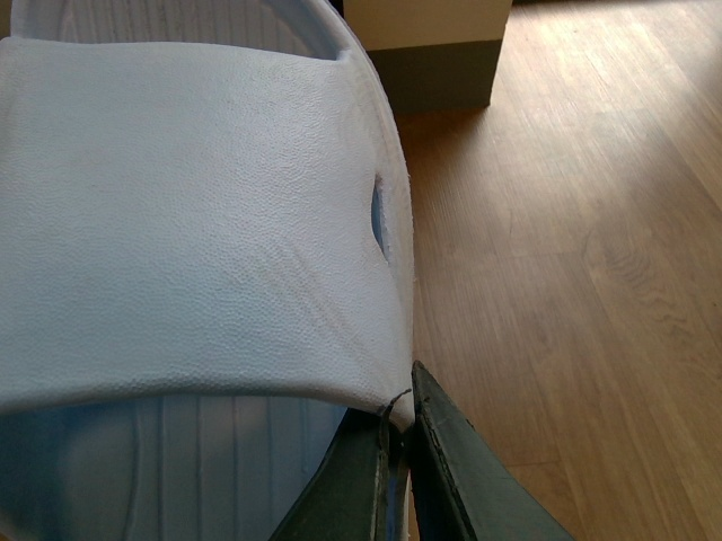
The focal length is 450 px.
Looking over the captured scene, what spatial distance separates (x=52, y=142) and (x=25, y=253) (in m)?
0.024

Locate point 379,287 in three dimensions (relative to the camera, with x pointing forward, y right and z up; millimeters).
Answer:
(85, 3, -2)

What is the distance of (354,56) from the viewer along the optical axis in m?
0.107

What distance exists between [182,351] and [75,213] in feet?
0.103

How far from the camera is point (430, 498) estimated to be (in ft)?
0.240

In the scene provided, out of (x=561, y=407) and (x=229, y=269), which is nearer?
(x=229, y=269)

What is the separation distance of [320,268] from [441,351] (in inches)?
18.18

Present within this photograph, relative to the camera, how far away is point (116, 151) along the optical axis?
7.9 centimetres

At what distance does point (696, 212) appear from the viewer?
0.614 metres

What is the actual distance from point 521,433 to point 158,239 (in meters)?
0.466

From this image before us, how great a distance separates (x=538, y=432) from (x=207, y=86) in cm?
47.1

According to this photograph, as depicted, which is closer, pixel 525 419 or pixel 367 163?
pixel 367 163

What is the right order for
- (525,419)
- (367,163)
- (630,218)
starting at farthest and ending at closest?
(630,218), (525,419), (367,163)

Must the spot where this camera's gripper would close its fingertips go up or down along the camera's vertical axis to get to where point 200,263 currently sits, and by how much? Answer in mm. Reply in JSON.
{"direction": "up", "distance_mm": 24}

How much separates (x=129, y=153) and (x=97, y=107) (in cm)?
1.6

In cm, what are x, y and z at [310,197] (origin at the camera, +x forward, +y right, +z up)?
(8.0, -0.9, 1.4)

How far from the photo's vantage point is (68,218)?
0.072 meters

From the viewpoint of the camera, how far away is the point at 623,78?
2.610ft

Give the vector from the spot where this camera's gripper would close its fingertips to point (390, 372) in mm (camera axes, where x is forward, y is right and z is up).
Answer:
(-19, -3, 5)

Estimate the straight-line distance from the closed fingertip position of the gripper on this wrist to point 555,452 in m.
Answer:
0.422

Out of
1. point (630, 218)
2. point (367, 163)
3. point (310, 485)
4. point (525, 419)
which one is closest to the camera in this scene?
point (310, 485)

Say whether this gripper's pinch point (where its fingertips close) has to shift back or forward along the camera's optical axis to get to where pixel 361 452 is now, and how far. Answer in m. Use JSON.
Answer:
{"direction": "back", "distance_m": 0.032}

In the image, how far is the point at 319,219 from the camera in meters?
0.079

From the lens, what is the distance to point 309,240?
0.248 feet

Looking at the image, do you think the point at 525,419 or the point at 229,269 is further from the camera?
the point at 525,419

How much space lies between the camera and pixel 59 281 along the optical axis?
67 mm

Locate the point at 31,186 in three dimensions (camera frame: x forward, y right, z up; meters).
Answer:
(0.076, -0.056, 0.015)
